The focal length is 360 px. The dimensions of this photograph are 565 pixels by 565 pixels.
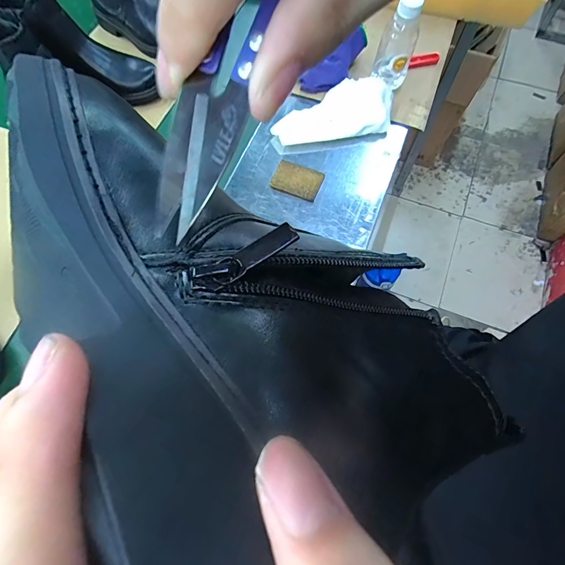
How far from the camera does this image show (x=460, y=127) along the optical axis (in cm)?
153.4

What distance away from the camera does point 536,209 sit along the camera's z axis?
53.42 inches

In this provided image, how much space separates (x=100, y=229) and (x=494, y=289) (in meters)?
1.393

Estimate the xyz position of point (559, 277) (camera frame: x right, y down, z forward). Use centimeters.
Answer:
(91.6, -1.6, 117.9)

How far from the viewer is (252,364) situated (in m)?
0.099

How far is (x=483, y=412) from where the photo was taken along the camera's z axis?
13.8 cm

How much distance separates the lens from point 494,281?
49.59 inches

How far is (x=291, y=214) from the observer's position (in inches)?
20.47

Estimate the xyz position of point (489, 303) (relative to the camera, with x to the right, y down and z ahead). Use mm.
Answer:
(713, 71, 1231)

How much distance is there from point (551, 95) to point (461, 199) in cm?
77.1

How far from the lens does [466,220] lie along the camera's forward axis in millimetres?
1351

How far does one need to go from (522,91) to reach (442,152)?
53.8 centimetres

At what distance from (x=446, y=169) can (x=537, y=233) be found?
0.412 metres

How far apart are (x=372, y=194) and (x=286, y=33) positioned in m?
0.485

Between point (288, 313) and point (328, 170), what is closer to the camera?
point (288, 313)

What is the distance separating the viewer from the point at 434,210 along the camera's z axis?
1371 millimetres

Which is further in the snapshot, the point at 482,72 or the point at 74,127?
the point at 482,72

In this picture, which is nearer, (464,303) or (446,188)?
(464,303)

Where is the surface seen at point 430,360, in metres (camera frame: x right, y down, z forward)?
(0.058, 0.031, 0.140)

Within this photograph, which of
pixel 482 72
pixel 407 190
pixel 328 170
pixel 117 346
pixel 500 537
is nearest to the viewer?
pixel 117 346

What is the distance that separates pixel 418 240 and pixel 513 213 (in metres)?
0.405

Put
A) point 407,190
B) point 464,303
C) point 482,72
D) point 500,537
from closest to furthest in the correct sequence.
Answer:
point 500,537 → point 482,72 → point 464,303 → point 407,190

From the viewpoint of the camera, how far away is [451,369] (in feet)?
0.470
